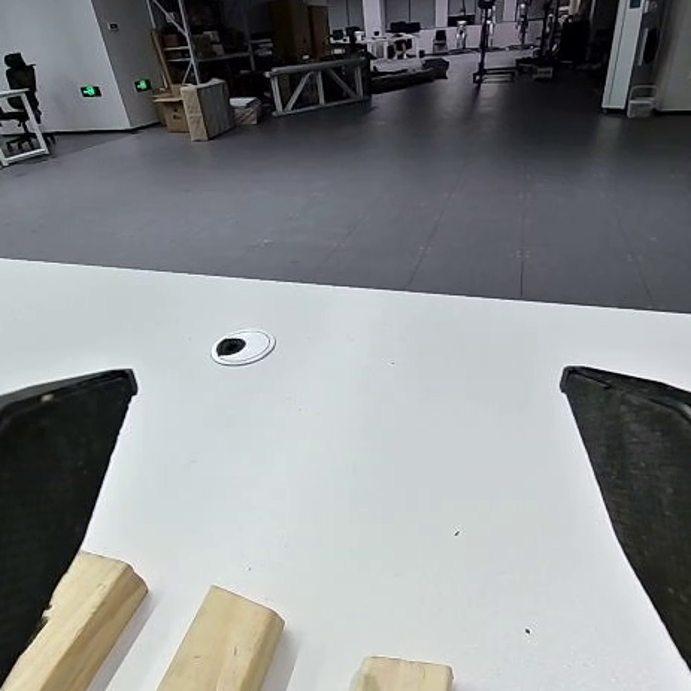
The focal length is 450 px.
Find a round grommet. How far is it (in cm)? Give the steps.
Position in the image: (241, 348)
Endpoints: (212, 348), (273, 348)
Span in the image = 273 − 212 = 61 px
Physical span ≈ 5.8 cm
Depth = focal length × physical span ÷ span in the image = 450 × 5.8 ÷ 61 = 42.8 cm
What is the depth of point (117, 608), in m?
0.21
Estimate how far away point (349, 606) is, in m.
0.22
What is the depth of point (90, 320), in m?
0.49
